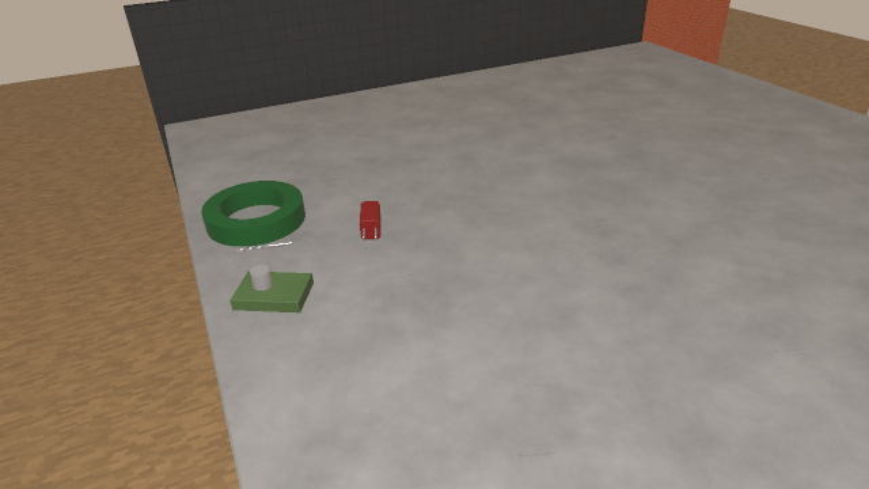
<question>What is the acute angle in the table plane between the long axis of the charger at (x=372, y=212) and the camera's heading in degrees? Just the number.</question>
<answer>3</answer>
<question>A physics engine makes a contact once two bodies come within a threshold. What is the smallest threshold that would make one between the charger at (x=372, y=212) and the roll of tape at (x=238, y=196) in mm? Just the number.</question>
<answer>70</answer>
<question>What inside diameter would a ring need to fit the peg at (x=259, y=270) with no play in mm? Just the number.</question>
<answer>18</answer>
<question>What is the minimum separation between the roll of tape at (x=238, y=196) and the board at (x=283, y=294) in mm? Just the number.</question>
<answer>68</answer>
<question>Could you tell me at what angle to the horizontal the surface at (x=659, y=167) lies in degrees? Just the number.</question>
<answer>0</answer>
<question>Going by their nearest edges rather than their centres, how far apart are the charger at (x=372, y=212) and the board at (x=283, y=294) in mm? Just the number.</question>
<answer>75</answer>
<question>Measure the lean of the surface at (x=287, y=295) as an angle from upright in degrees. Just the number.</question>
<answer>88</answer>
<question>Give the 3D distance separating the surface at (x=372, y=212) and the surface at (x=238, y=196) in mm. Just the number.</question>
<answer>181</answer>
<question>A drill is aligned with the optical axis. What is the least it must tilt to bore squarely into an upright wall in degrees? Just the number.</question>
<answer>33</answer>
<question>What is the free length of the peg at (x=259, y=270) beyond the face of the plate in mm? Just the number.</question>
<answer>18</answer>
